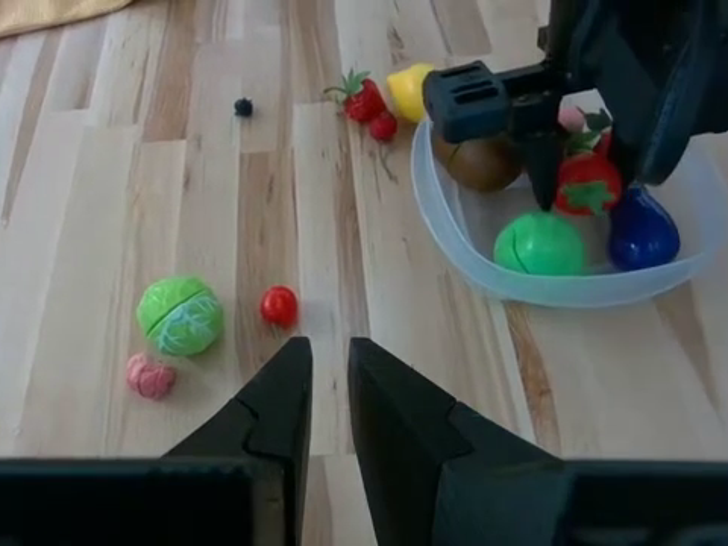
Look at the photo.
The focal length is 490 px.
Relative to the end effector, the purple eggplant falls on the right.
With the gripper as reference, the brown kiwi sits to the right.
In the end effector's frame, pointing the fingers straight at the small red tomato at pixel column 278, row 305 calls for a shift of 21 millimetres to the left and 68 millimetres down.
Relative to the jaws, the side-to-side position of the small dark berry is 51 millimetres to the left.
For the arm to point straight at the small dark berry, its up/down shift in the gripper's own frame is 50 millimetres up.
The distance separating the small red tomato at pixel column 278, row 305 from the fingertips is 203 millimetres.
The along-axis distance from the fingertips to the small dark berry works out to 324 millimetres.
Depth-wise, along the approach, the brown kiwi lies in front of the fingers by 242 millimetres.
